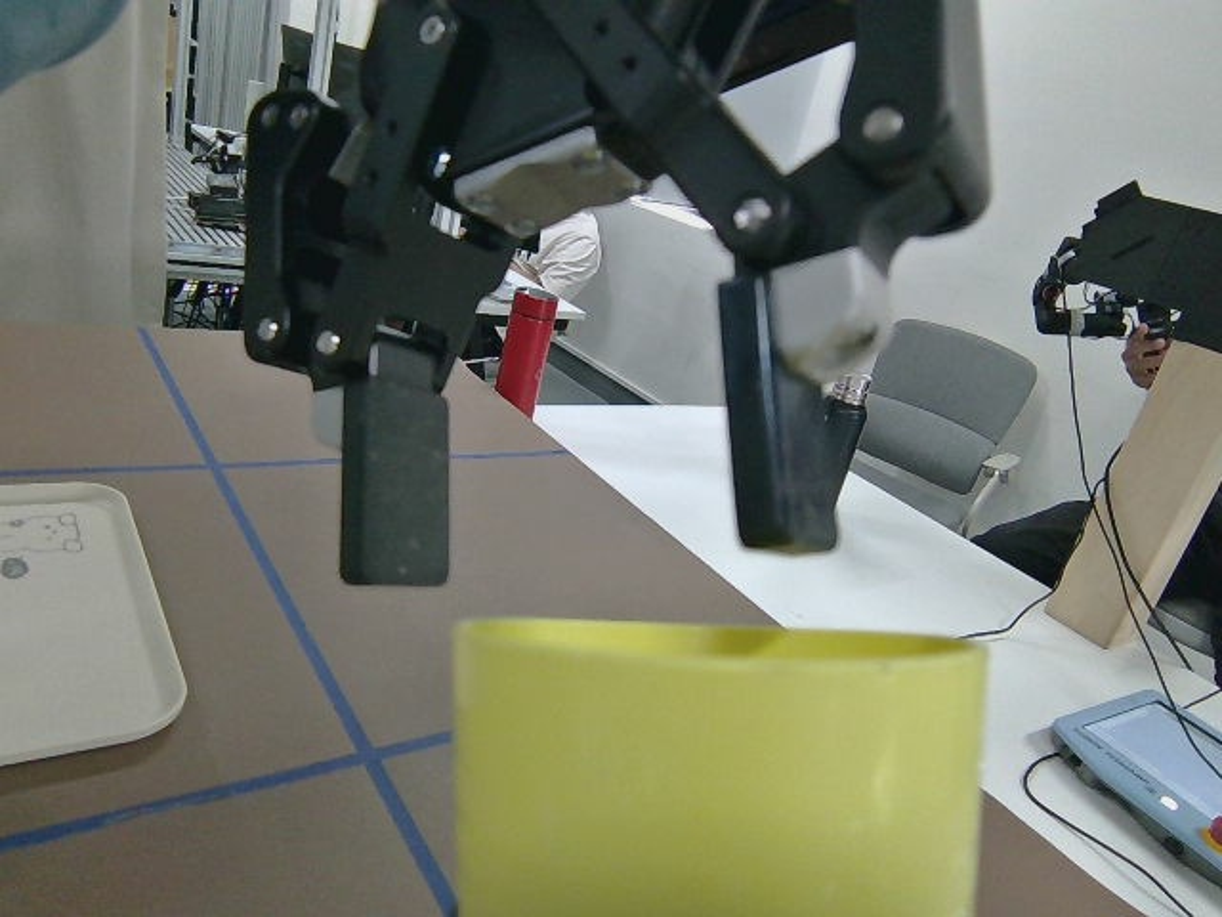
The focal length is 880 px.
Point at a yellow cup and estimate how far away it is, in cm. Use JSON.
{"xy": [655, 768], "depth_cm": 10.9}
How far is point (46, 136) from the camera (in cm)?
141.1
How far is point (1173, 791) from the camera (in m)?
0.83
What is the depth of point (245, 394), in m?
0.99
